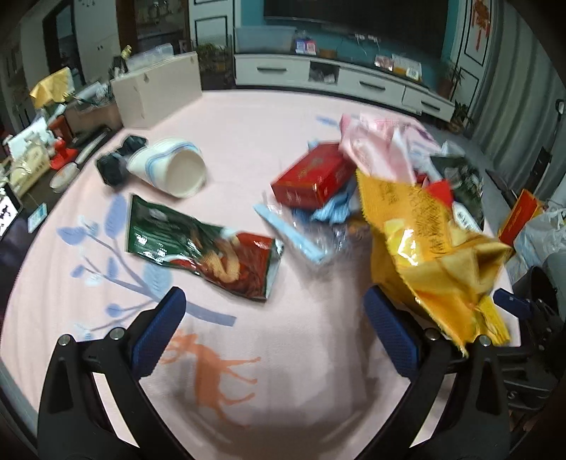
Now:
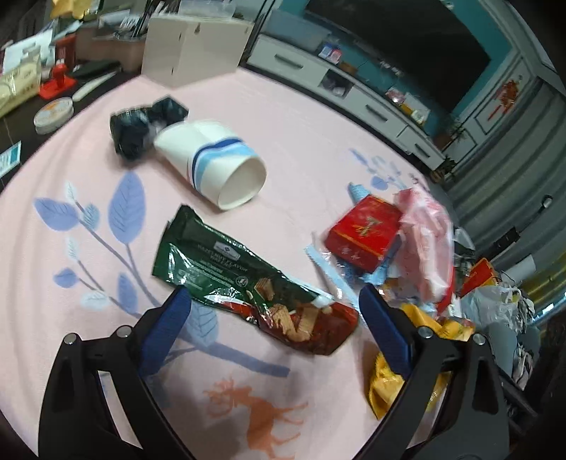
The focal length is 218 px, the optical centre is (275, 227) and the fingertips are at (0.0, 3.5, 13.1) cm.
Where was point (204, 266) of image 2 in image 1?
[157, 235]
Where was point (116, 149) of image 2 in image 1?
[104, 182]
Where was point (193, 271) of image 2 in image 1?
[150, 241]
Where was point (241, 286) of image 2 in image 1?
[183, 244]
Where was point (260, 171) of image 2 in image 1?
[197, 158]
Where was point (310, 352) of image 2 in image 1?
[248, 296]
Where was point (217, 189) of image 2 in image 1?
[163, 181]
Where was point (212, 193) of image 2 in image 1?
[164, 186]
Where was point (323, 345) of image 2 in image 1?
[254, 284]
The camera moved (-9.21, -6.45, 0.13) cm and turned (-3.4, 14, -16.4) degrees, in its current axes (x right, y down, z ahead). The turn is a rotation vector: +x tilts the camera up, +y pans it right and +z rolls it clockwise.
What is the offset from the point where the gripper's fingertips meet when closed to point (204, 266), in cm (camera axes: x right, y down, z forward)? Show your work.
Match in image 1: (157, 235)
Lens distortion: too large to triangulate
Estimated depth ≈ 14.3 cm
Right of the camera ≈ -4.8 cm
Down from the camera ≈ 2.7 cm
Offset = (right, down, depth) - fingertips = (-4.8, 2.7, 14.3) - (0.0, 3.5, 13.1) = (-4.8, -0.8, 1.2) cm
Would closing now pinch that exact spot? maybe
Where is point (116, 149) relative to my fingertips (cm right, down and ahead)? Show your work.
Match in image 1: (104, 182)
Lens distortion: too large to triangulate
Estimated depth ≈ 14.6 cm
Right of the camera ≈ -14.1 cm
Down from the camera ≈ -7.0 cm
Offset = (right, down, depth) - fingertips = (-14.1, -7.0, 14.6) - (0.0, 3.5, 13.1) = (-14.1, -10.5, 1.5) cm
Would closing now pinch that exact spot? no
